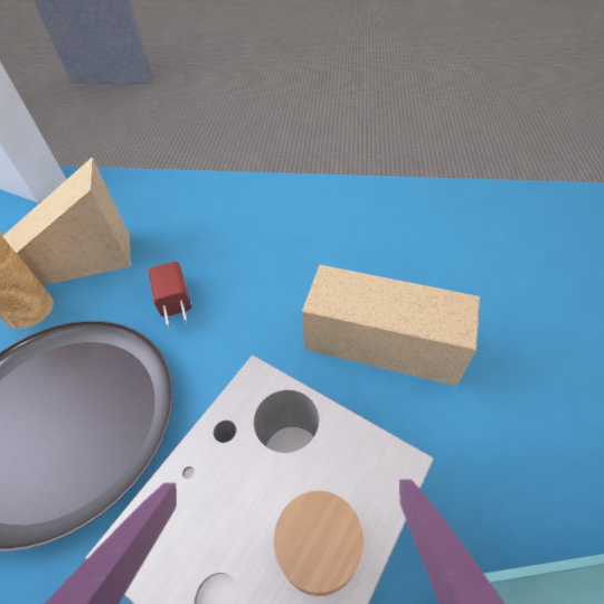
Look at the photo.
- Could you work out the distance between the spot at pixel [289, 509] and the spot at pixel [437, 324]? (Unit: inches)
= 5.6
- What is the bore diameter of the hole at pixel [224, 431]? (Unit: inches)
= 0.5
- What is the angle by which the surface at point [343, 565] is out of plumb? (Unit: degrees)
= 90
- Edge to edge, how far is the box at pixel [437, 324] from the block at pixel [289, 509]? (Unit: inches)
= 1.8
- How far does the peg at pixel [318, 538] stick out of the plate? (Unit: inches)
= 0.8
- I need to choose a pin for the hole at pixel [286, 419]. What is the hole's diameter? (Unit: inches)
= 1.3
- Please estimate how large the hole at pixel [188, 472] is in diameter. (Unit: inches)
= 0.2
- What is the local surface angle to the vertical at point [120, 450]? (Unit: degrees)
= 90
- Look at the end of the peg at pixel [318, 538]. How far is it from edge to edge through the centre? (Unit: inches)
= 1.4
